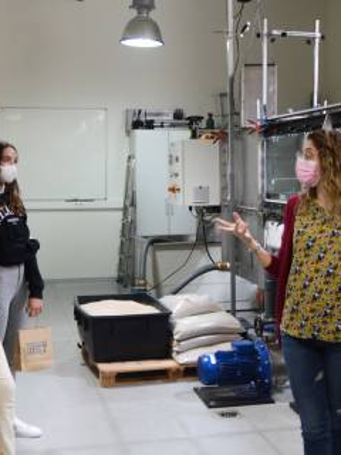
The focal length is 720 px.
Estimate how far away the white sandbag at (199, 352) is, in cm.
455.9
